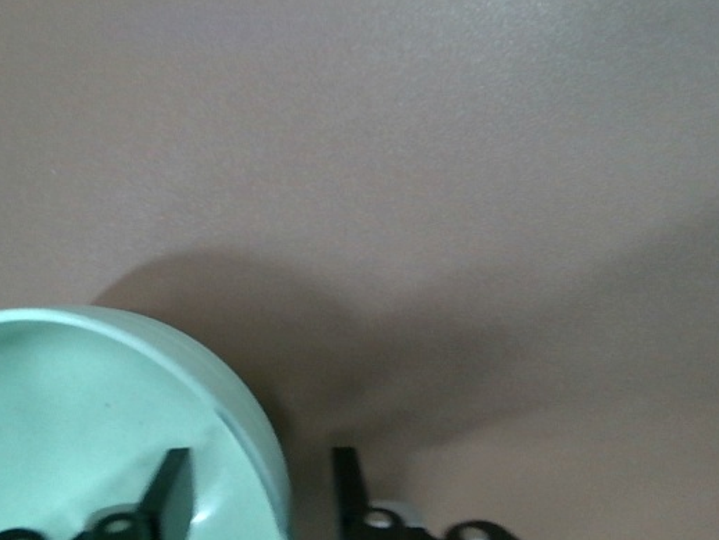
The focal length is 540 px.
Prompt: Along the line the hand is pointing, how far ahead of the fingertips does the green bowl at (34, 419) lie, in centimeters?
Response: Something like 2.5 cm.

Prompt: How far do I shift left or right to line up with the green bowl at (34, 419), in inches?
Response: Looks like 3.2 in left.

